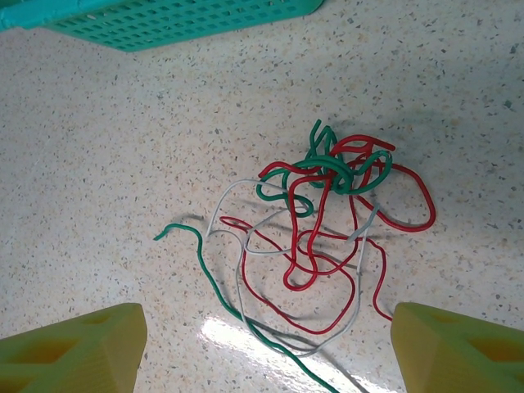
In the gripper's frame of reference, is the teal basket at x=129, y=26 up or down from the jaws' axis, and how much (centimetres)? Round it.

8 cm up

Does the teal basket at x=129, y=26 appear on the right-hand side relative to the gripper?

no

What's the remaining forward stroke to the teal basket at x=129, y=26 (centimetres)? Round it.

20 cm

